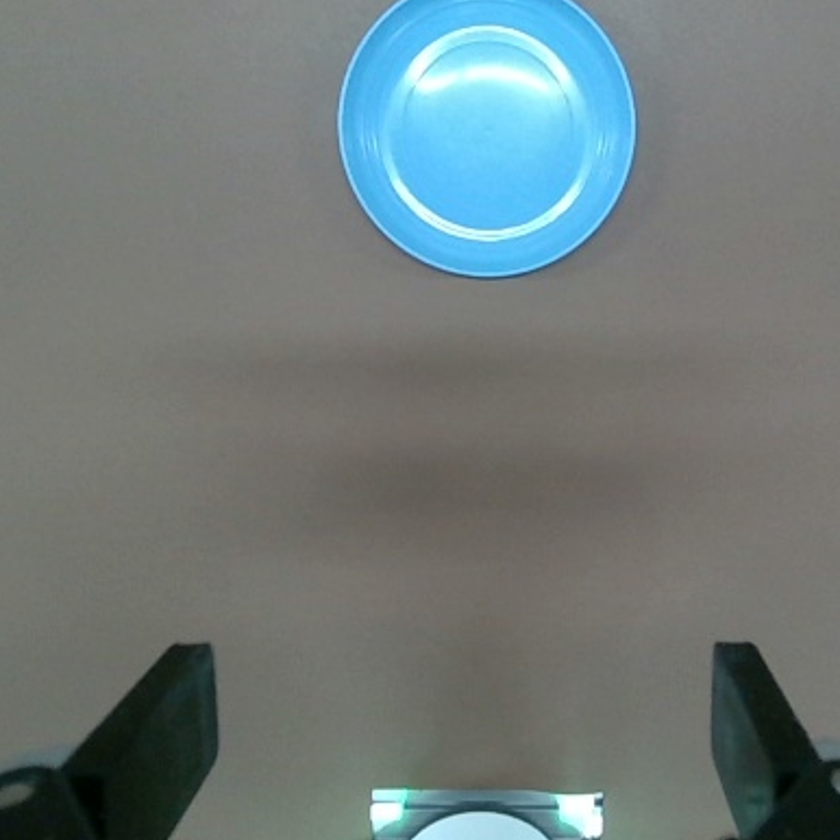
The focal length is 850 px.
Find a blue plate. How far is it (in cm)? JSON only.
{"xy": [486, 103], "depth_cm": 57.3}
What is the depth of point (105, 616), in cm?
65.4
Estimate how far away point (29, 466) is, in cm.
62.5
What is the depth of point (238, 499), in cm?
63.7
